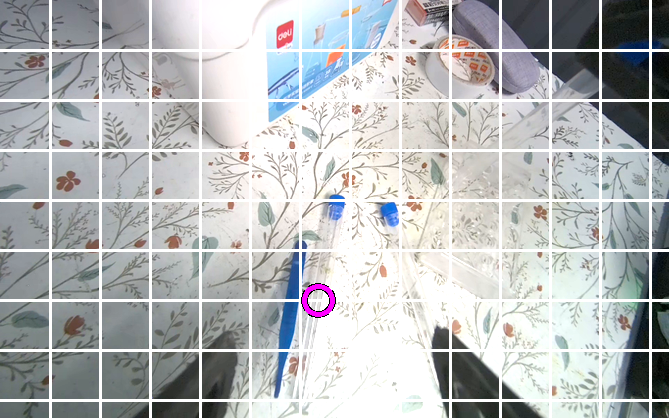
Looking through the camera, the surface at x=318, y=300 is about 20.1 cm away.
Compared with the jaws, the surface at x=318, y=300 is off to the left.
